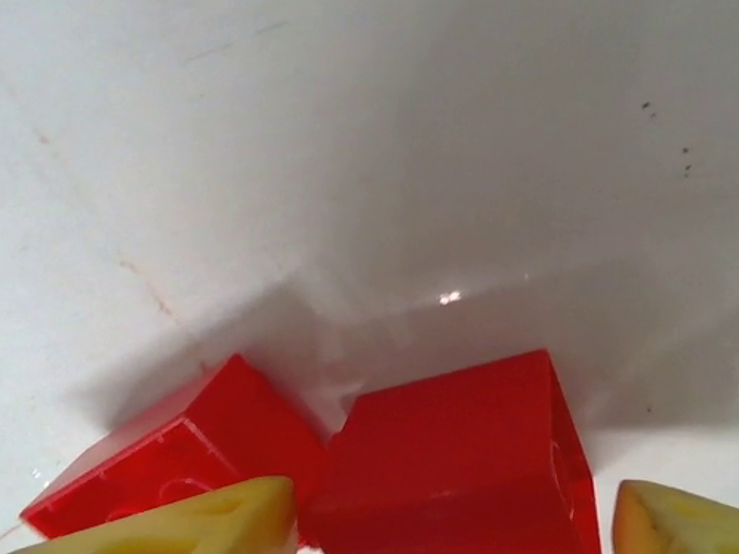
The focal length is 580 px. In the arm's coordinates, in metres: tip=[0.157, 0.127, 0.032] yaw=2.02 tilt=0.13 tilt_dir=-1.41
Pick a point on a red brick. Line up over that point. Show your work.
Red brick: at (468, 499)
Where the gripper would land: (457, 507)
Offset right in the image: about 0.003 m
Offset up in the image: about 0.012 m
Image right, in the arm's axes = (cos(yaw), sin(yaw)) = (cos(2.02), sin(2.02)) = (-0.434, 0.901)
Image up, in the arm's axes = (-sin(yaw), cos(yaw)) = (-0.901, -0.434)
Move = offset right * image right + offset up * image up = 0.003 * (-0.434, 0.901) + 0.012 * (-0.901, -0.434) = (-0.012, -0.003) m
Goal = tip + move = (0.157, 0.127) + (-0.012, -0.003) = (0.145, 0.124) m
Distance to move = sqrt((-0.012)^2 + (-0.003)^2) = 0.012 m
Lined up before the move (within 0.02 m)? 0.012 < 0.02, so yes
